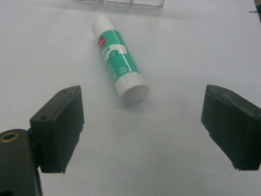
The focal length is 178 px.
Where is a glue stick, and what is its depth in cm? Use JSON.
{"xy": [120, 59], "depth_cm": 15.4}
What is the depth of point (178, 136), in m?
0.142
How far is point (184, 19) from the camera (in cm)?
22.1
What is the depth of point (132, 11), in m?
0.233
